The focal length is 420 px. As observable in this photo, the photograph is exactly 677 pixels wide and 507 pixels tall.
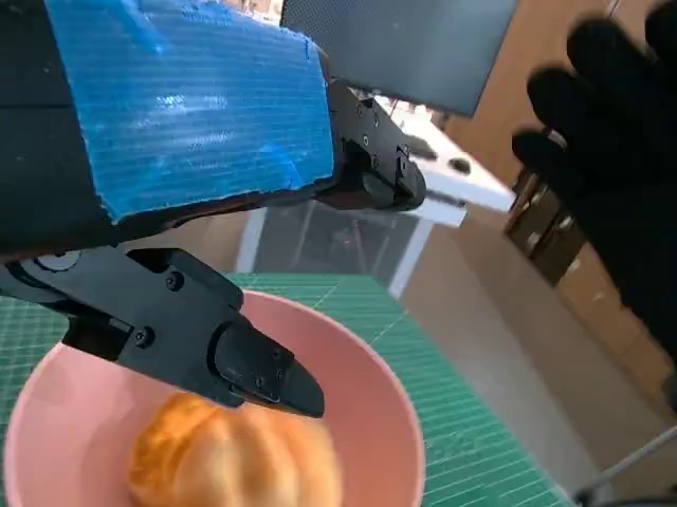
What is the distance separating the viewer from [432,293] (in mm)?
1967

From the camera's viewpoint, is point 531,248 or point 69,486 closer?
point 69,486

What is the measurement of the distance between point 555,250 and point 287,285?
2226 mm

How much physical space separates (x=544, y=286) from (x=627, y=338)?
23.12 inches

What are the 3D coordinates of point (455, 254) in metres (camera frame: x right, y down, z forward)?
(0.689, -0.013, 2.420)

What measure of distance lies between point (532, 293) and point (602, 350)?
0.437m

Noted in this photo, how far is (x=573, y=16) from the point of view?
8.219 ft

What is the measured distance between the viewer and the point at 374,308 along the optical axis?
48.7 centimetres

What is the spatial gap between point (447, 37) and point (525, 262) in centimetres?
190.7

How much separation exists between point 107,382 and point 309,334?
127 millimetres

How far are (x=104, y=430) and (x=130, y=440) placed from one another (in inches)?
0.66

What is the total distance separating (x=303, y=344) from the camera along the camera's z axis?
29.3 centimetres

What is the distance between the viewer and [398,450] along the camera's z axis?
0.225 m

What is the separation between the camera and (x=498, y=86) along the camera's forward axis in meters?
2.878

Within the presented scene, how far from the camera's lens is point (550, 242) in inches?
91.74

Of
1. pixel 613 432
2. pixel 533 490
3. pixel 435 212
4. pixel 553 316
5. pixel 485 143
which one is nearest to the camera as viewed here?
pixel 533 490

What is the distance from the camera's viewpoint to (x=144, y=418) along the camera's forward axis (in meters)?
0.236

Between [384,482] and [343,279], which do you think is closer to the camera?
[384,482]

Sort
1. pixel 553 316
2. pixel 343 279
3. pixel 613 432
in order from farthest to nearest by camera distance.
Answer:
pixel 553 316 > pixel 613 432 > pixel 343 279

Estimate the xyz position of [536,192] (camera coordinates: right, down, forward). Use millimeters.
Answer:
(1197, -381, 2475)

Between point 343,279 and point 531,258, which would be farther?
point 531,258

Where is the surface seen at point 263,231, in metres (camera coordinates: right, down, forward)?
(-0.222, -0.074, 1.260)

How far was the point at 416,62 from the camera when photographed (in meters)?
1.038
